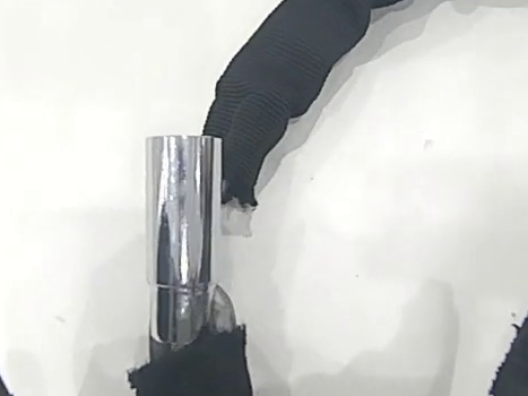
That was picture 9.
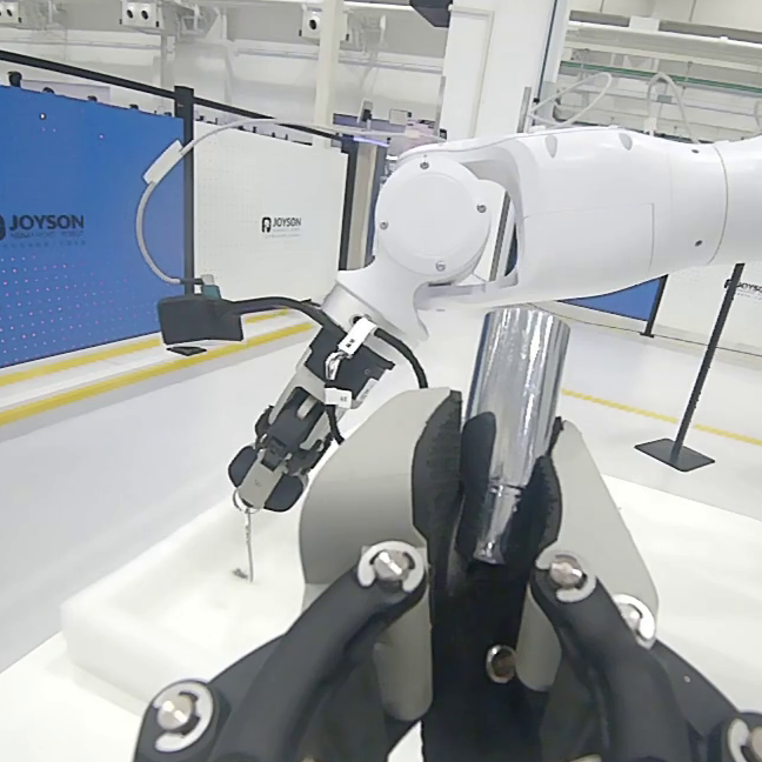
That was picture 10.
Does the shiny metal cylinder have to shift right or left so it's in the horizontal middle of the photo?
left
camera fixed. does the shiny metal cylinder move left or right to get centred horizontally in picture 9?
right
